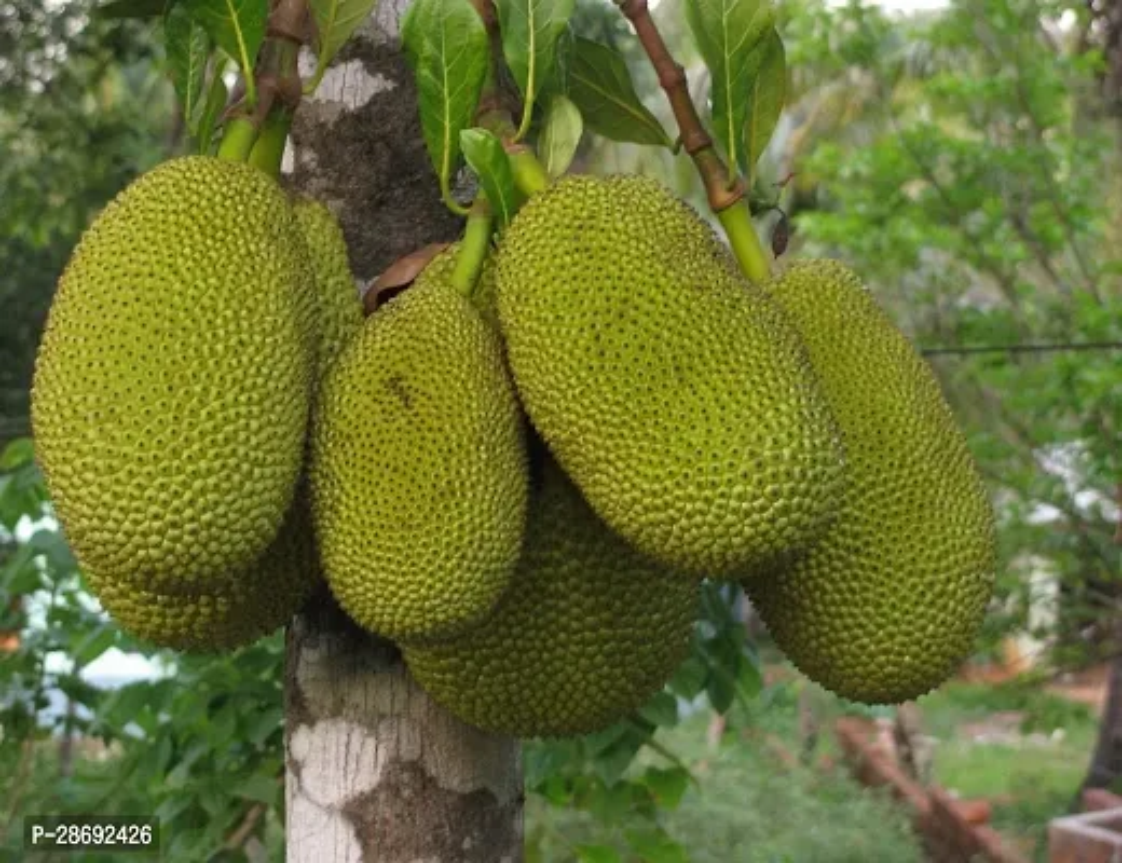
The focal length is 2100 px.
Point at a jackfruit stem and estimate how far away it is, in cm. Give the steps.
Pixel: (473, 247)
Opposite edges: (464, 294), (484, 195)
Apparent span = √((484 - 464)² + (294 - 195)²) = 101 px
Real span ≈ 7.7 cm
Depth = focal length · real span / apparent span = 2100 · 7.7 / 101 = 160.1 cm
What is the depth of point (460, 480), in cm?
142.9
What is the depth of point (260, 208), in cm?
151.2
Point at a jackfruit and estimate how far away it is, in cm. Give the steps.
Pixel: (887, 512)
Opposite edges: (849, 270), (896, 702)
Apparent span = √((896 - 849)² + (702 - 270)²) = 435 px
Real span ≈ 31.9 cm
Depth = focal length · real span / apparent span = 2100 · 31.9 / 435 = 154.0 cm
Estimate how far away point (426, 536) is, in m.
1.411
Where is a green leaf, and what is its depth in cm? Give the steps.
Pixel: (764, 98)
Opposite edges: (749, 186), (775, 31)
Apparent span = √((775 - 749)² + (186 - 31)²) = 157 px
Real span ≈ 12.8 cm
Depth = focal length · real span / apparent span = 2100 · 12.8 / 157 = 171.2 cm
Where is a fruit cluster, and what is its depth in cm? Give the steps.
Pixel: (505, 449)
Opposite edges: (39, 378), (991, 521)
Apparent span = √((991 - 39)² + (521 - 378)²) = 963 px
Real span ≈ 67.3 cm
Depth = focal length · real span / apparent span = 2100 · 67.3 / 963 = 146.8 cm
